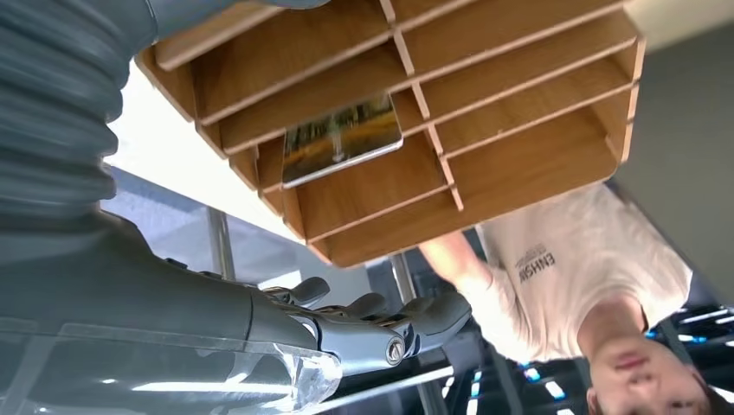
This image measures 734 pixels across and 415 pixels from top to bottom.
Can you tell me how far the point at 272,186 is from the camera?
7.70 inches

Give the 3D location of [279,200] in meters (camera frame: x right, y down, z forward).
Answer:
(-0.049, -0.007, 0.213)

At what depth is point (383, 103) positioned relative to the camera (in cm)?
16.5

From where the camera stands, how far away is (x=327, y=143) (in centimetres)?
15.7

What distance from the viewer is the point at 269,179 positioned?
19.7 centimetres

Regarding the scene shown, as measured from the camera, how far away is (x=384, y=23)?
153 millimetres

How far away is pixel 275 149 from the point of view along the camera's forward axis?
0.667ft

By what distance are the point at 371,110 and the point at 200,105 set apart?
0.255ft

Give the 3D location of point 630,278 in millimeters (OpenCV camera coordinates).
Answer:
(493, 124, 687)

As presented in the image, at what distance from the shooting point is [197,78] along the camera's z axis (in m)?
0.174

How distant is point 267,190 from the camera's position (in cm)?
19.8

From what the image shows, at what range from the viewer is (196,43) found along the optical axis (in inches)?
5.46

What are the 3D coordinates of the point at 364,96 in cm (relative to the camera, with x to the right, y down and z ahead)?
(0.0, -5.2, 16.7)

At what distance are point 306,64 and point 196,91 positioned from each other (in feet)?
0.182
